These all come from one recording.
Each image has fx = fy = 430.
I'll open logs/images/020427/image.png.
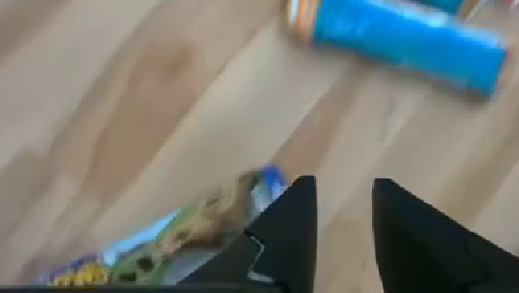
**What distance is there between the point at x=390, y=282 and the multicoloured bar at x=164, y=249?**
It comes to 13.5 cm.

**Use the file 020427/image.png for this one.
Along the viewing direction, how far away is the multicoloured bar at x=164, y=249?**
It's roughly 20.1 cm from the lens.

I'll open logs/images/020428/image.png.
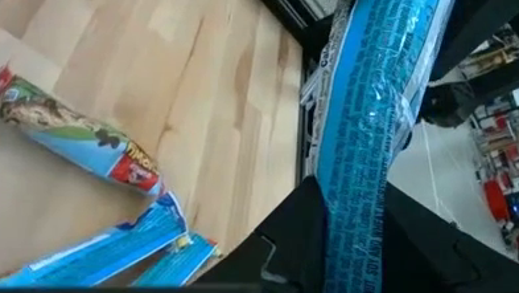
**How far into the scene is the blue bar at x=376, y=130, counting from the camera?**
That's 9.0 cm.

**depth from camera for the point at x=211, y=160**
Approximately 39.9 cm.

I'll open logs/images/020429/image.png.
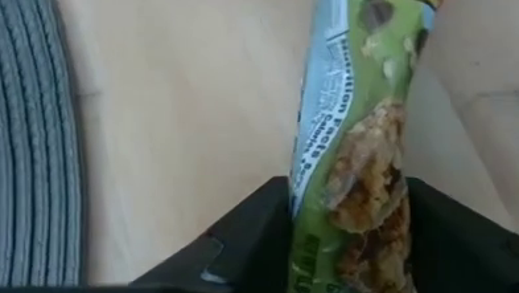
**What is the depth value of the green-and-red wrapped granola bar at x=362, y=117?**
7.9 cm from the camera.

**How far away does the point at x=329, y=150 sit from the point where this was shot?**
Around 8.2 cm.

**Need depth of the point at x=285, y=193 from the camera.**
9.5 cm from the camera.

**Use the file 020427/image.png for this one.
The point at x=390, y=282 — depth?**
Depth: 8.6 cm.

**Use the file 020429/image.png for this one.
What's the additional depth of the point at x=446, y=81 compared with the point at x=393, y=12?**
Roughly 2.8 cm farther from the camera.

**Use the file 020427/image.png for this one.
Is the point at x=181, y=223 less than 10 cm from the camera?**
No.

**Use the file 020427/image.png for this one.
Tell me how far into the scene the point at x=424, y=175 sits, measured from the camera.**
Around 23.5 cm.

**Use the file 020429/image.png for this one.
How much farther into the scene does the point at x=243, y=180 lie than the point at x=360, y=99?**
Depth difference is 3.6 cm.

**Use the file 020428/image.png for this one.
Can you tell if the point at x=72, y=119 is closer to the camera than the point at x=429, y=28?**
No.

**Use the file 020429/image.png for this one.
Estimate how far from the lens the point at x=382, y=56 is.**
The depth is 7.9 cm.

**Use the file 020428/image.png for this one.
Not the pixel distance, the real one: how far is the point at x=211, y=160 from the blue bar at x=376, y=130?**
I'd say 31.7 cm.

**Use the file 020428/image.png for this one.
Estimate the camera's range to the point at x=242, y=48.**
Looks like 49.8 cm.

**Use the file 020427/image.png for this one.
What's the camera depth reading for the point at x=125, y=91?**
The depth is 19.4 cm.

